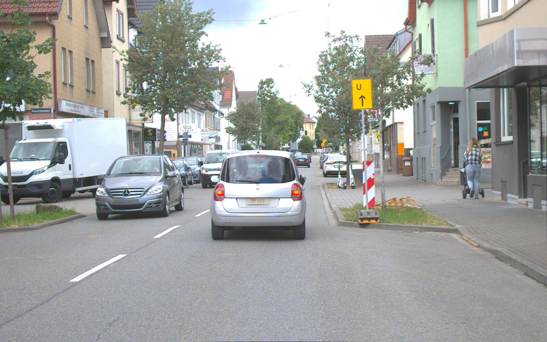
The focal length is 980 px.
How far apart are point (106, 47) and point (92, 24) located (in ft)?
9.26

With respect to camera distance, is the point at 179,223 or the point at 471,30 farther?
the point at 471,30

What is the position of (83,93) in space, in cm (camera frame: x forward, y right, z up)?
(4392, -849, 330)

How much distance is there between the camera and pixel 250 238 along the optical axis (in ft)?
55.9

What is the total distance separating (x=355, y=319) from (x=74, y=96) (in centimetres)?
3489

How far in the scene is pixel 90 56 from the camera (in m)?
45.4

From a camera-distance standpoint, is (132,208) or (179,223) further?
(132,208)

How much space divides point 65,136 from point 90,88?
10651 mm

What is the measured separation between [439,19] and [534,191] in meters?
19.1

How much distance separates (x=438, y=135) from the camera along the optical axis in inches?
1681

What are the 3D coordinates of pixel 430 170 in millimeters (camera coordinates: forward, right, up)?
(46116, 7500, -157)

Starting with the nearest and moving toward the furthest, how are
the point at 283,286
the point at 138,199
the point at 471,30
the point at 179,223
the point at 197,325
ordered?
1. the point at 197,325
2. the point at 283,286
3. the point at 179,223
4. the point at 138,199
5. the point at 471,30

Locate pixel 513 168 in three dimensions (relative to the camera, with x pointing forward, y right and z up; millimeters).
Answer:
(25862, 6400, -26)

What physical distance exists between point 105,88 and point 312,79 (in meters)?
10.6

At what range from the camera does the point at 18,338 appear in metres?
7.86

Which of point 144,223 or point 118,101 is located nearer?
point 144,223

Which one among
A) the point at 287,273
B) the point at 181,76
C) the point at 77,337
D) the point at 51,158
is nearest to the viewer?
the point at 77,337

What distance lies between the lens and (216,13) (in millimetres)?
45286

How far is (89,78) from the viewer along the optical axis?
4519cm

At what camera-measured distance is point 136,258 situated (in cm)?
1394

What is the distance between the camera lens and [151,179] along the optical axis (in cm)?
2449

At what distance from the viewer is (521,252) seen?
1406cm

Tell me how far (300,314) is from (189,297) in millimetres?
1427
